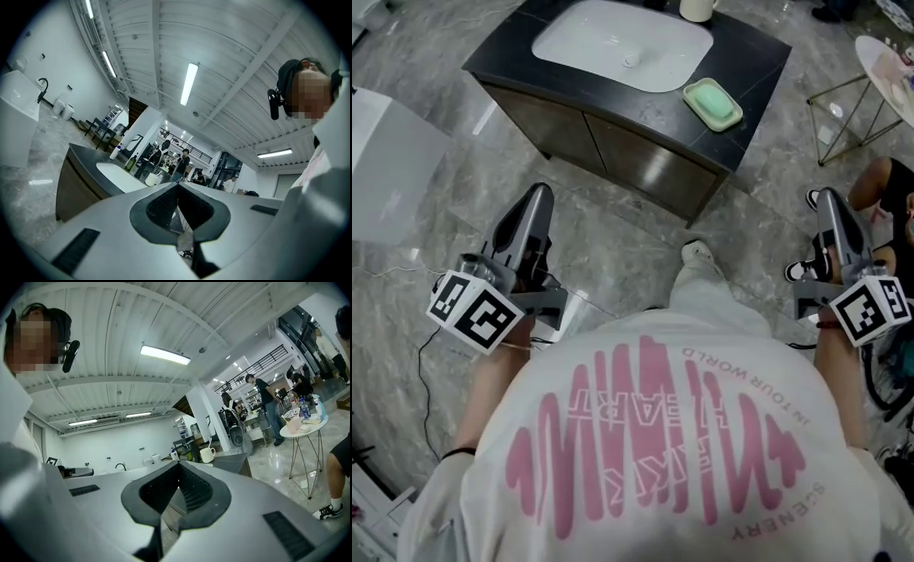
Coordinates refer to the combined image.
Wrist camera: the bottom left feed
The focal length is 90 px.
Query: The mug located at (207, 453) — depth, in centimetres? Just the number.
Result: 59.2
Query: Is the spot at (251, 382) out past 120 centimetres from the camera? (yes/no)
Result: yes
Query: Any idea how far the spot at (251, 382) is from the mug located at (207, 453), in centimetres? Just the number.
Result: 224.1
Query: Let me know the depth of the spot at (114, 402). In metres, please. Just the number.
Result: 2.842
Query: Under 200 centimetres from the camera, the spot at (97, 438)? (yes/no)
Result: no
